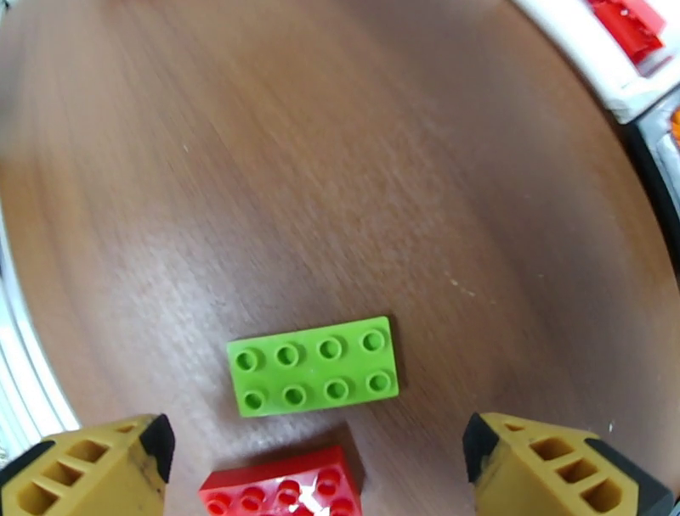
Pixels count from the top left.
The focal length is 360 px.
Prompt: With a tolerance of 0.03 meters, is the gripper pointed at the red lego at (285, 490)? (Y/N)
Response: N

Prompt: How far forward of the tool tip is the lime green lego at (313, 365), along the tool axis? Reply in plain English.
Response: The gripper's remaining advance to be level with the lime green lego at (313, 365) is 0.041 meters.

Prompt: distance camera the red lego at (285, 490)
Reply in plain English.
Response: The z-distance from the camera to the red lego at (285, 490) is 0.115 meters.

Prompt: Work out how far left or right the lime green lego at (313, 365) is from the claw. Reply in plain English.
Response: Relative to the jaws, the side-to-side position of the lime green lego at (313, 365) is 0.008 meters to the left.

